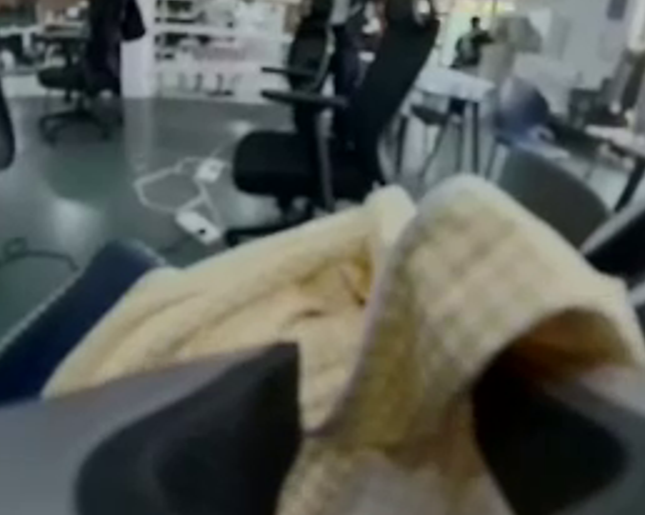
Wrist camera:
The estimated depth of pixel (88,203) from the camera is 1.76 meters.
From the lens, pixel (233,211) is about 1.85 meters away.
Seen from the camera, of pixel (291,148) and pixel (73,41) the further one is pixel (73,41).
Of pixel (603,88) and pixel (86,201), the one with the larger depth is pixel (603,88).
